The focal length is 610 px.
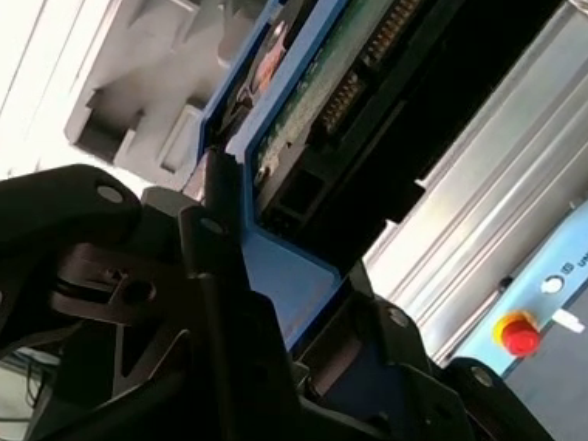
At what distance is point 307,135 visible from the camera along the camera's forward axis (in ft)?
0.42

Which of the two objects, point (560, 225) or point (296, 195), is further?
point (560, 225)

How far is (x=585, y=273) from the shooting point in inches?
20.22

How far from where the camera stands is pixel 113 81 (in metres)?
0.43

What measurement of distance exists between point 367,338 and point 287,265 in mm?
23

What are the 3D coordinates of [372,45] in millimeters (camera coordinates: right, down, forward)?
(15, -33, 122)

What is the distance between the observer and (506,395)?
0.393 feet

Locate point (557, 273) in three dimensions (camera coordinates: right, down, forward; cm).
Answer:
(20.9, 4.3, 51.0)

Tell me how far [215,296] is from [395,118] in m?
0.06

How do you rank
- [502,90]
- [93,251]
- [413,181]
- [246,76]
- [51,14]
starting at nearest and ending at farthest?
1. [93,251]
2. [413,181]
3. [246,76]
4. [51,14]
5. [502,90]

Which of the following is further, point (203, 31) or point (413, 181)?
point (203, 31)

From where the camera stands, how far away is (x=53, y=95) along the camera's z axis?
441mm

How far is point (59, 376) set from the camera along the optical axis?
117.0cm

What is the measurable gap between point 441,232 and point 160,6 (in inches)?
11.33

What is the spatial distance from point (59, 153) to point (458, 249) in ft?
1.11

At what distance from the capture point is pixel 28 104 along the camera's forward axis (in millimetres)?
442

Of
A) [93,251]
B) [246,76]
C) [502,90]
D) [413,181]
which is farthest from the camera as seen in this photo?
[502,90]

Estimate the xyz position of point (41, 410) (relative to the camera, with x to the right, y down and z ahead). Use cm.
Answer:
(-51.4, 38.7, 117.6)

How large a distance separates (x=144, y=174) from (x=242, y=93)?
0.886 ft

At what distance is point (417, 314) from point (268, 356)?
498mm

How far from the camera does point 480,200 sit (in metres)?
0.52

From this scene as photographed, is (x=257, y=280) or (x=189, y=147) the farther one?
(x=189, y=147)

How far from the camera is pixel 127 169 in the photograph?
46.4cm
